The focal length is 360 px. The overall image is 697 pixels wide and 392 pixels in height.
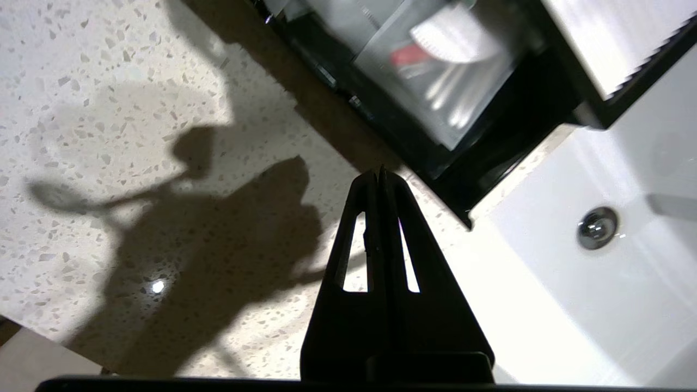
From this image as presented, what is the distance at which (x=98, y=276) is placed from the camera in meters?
0.197

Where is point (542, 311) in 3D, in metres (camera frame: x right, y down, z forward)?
(0.249, 0.141, 0.452)

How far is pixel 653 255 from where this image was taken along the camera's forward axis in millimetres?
455

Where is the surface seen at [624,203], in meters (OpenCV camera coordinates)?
(0.336, 0.003, 0.429)

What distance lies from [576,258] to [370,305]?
46.0cm

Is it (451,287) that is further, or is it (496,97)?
(496,97)

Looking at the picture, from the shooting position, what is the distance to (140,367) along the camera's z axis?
0.218 m

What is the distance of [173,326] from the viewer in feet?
0.703

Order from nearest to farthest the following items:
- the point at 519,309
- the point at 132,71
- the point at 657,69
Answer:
the point at 657,69 → the point at 132,71 → the point at 519,309

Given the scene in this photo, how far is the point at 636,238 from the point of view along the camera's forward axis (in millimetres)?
449

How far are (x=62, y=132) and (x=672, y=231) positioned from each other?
0.605 meters

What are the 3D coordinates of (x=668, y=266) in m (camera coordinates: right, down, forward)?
(0.417, 0.085, 0.459)

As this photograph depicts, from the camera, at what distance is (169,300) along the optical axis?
0.209 metres

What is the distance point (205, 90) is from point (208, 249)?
88 mm

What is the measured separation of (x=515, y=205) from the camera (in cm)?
39.4

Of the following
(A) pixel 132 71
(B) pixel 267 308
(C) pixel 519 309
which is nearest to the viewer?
(A) pixel 132 71

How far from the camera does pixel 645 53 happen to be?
0.478ft

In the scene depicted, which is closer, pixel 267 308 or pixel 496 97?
pixel 496 97

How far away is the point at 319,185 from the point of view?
0.676 ft

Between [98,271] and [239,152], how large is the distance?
0.337 feet

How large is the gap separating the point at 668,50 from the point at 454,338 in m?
0.159

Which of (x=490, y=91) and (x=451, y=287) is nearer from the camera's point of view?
(x=451, y=287)

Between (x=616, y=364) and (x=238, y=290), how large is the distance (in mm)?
552
